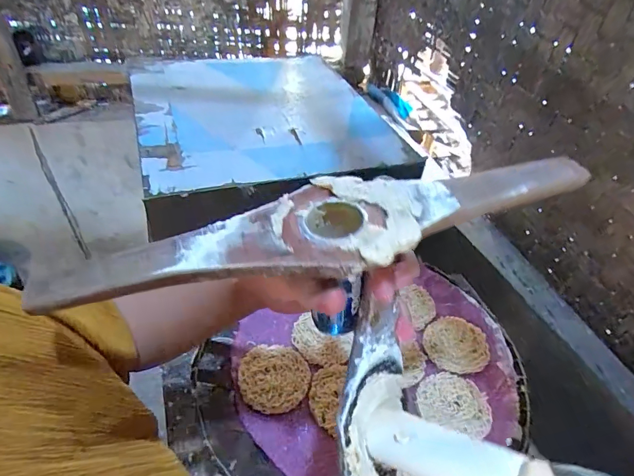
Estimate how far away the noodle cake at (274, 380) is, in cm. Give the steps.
Edge pixels: (236, 379), (311, 379)
Real size ≈ 8.4 cm
Size in pixels = 311 - 236 = 75 px
Focal length ≈ 400 px
Distance from the camera = focal length × real size / size in pixels = 400 × 8.4 / 75 = 44.8 cm
